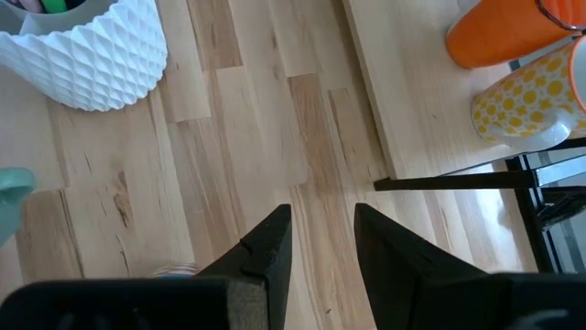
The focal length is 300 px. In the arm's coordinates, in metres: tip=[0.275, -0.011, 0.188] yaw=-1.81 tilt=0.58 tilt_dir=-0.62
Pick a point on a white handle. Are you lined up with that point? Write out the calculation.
White handle: pixel (548, 137)
Spot straight below the gripper: (262, 218)
Offset right in the picture ≈ 0.252 m
Offset up in the picture ≈ 0.075 m
Picture right, in the arm's axes = (cos(yaw), sin(yaw)) = (cos(-1.81), sin(-1.81)) = (-0.237, -0.972)
Picture up, in the arm's axes = (-sin(yaw), cos(yaw)) = (0.972, -0.237)
Move = offset right × picture right + offset up × picture up = 0.252 × (-0.237, -0.972) + 0.075 × (0.972, -0.237) = (0.013, -0.263) m
Goal = tip + move = (0.275, -0.011) + (0.013, -0.263) = (0.288, -0.274) m
Distance to move = √(0.013² + (-0.263)²) = 0.263 m
Lined up (within 0.02 m)? 0.263 ≥ 0.02, so no
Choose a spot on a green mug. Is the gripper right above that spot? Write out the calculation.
Green mug: pixel (16, 178)
Spot straight below the gripper: (262, 218)
Offset right in the picture ≈ -0.169 m
Offset up in the picture ≈ 0.024 m
Picture right, in the arm's axes = (cos(yaw), sin(yaw)) = (cos(-1.81), sin(-1.81)) = (-0.237, -0.972)
Picture up, in the arm's axes = (-sin(yaw), cos(yaw)) = (0.972, -0.237)
Move = offset right × picture right + offset up × picture up = -0.169 × (-0.237, -0.972) + 0.024 × (0.972, -0.237) = (0.063, 0.159) m
Goal = tip + move = (0.275, -0.011) + (0.063, 0.159) = (0.338, 0.148) m
Distance to move = √(0.063² + 0.159²) = 0.171 m
Lined up (within 0.02 m)? 0.171 ≥ 0.02, so no
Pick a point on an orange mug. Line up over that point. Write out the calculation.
Orange mug: pixel (505, 28)
Spot straight below the gripper: (262, 218)
Offset right in the picture ≈ 0.202 m
Offset up in the picture ≈ 0.170 m
Picture right, in the arm's axes = (cos(yaw), sin(yaw)) = (cos(-1.81), sin(-1.81)) = (-0.237, -0.972)
Picture up, in the arm's axes = (-sin(yaw), cos(yaw)) = (0.972, -0.237)
Move = offset right × picture right + offset up × picture up = 0.202 × (-0.237, -0.972) + 0.170 × (0.972, -0.237) = (0.117, -0.237) m
Goal = tip + move = (0.275, -0.011) + (0.117, -0.237) = (0.392, -0.248) m
Distance to move = √(0.117² + (-0.237)²) = 0.264 m
Lined up already (within 0.02 m)? 0.264 ≥ 0.02, so no
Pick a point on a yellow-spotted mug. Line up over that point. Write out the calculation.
Yellow-spotted mug: pixel (529, 109)
Spot straight below the gripper: (262, 218)
Offset right in the picture ≈ 0.228 m
Offset up in the picture ≈ 0.099 m
Picture right, in the arm's axes = (cos(yaw), sin(yaw)) = (cos(-1.81), sin(-1.81)) = (-0.237, -0.972)
Picture up, in the arm's axes = (-sin(yaw), cos(yaw)) = (0.972, -0.237)
Move = offset right × picture right + offset up × picture up = 0.228 × (-0.237, -0.972) + 0.099 × (0.972, -0.237) = (0.042, -0.245) m
Goal = tip + move = (0.275, -0.011) + (0.042, -0.245) = (0.317, -0.256) m
Distance to move = √(0.042² + (-0.245)²) = 0.249 m
Lined up already (within 0.02 m)? 0.249 ≥ 0.02, so no
